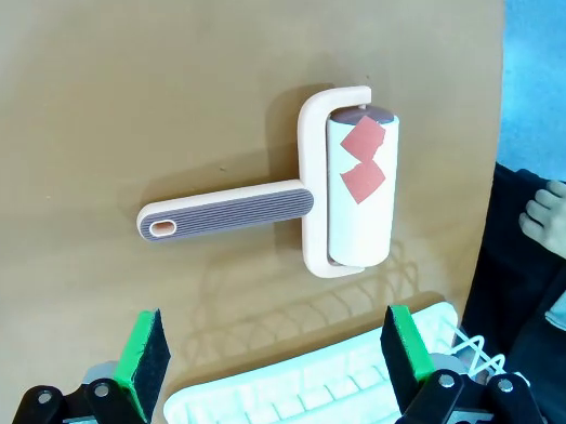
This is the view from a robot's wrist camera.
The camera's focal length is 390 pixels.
Q1. Estimate the camera's range to the table at <87, 85>.
[A] 114 millimetres [B] 198 millimetres
A1. [B] 198 millimetres

Q2. From the camera's point of view, is the spot at <258, 414> or the lint roller at <345, 193> farther away?
[A] the lint roller at <345, 193> [B] the spot at <258, 414>
A2. [B] the spot at <258, 414>

Q3. Which is closer: the spot at <295, 418>, the spot at <70, 134>?
[A] the spot at <70, 134> [B] the spot at <295, 418>
A3. [A] the spot at <70, 134>

Q4. Find the depth of the spot at <289, 18>.
[A] 223 millimetres [B] 328 millimetres
A4. [A] 223 millimetres

Q5. Please compare the spot at <381, 3> and the spot at <328, 285> and say which is nearer to the camera.
[A] the spot at <381, 3> [B] the spot at <328, 285>
A5. [A] the spot at <381, 3>

Q6. I want to know how far the spot at <172, 341> is from the camera.
[A] 639 millimetres [B] 431 millimetres [C] 291 millimetres
A6. [C] 291 millimetres

